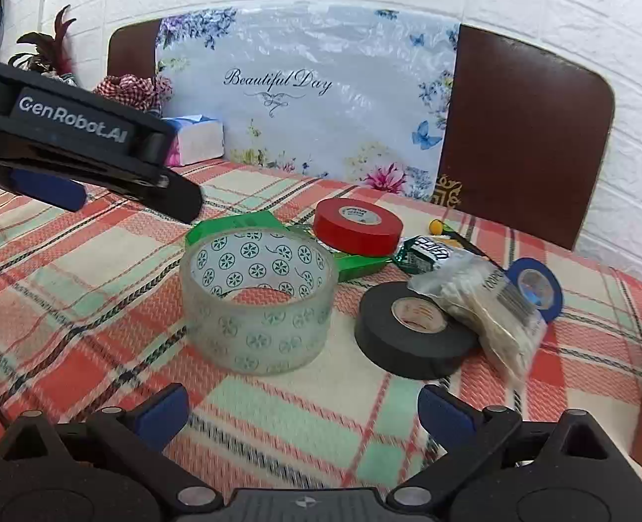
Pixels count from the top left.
Query: How much distance separates the camera from the surface at [157, 376]?
Options: 11.7 centimeters | 17.3 centimeters
Result: 17.3 centimeters
Query: How much distance separates the camera from the surface at [413, 207]?
Options: 41.8 centimeters | 29.4 centimeters
Result: 41.8 centimeters
Query: How much distance separates the camera from the surface at [58, 246]?
Options: 28.0 centimeters | 55.4 centimeters | 14.2 centimeters | 7.2 centimeters
Result: 28.0 centimeters
Query: How much distance separates the camera from the surface at [437, 249]?
Options: 27.4 centimeters | 58.5 centimeters
Result: 27.4 centimeters
Query: How much distance separates the camera from the surface at [321, 187]?
Options: 44.4 centimeters | 134.5 centimeters | 77.3 centimeters
Result: 44.4 centimeters
Query: How much distance separates the camera from the surface at [243, 131]?
Options: 23.2 centimeters | 35.1 centimeters | 53.2 centimeters | 80.7 centimeters
Result: 53.2 centimeters
Query: is the camera less than 70 centimeters away from the surface at [497, 247]
Options: Yes | No
Result: Yes
Query: Kindly provide the distance between the surface at [497, 247] and the surface at [321, 187].
Options: 21.5 centimeters | 68.5 centimeters | 38.4 centimeters | 122.1 centimeters
Result: 21.5 centimeters
